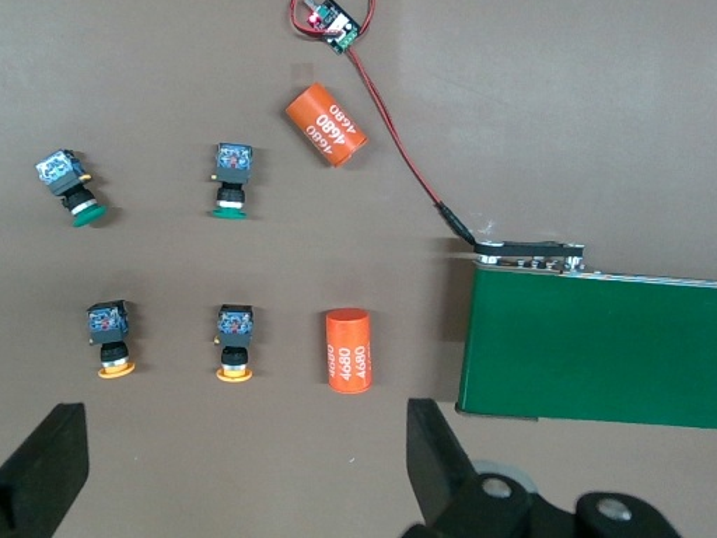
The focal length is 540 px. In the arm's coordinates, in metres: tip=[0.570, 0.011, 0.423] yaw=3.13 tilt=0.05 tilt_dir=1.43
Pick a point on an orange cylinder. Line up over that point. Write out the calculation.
Orange cylinder: at (315, 111)
Where the gripper would land: (277, 211)
Offset right in the picture ~ 0.041 m
Offset up in the picture ~ 0.105 m
Picture right, in the arm's axes = (cos(yaw), sin(yaw)) = (cos(3.13), sin(3.13)) = (-1.000, 0.012)
Picture up, in the arm's axes = (-sin(yaw), cos(yaw)) = (-0.012, -1.000)
Move = offset right * picture right + offset up * picture up = 0.041 * (-1.000, 0.012) + 0.105 * (-0.012, -1.000) = (-0.042, -0.105) m
New position = tip + move = (0.570, 0.011) + (-0.042, -0.105) = (0.528, -0.094) m
Distance to move = sqrt((-0.042)**2 + (-0.105)**2) = 0.113 m
Lined up already (within 0.02 m)? 0.113 >= 0.02, so no
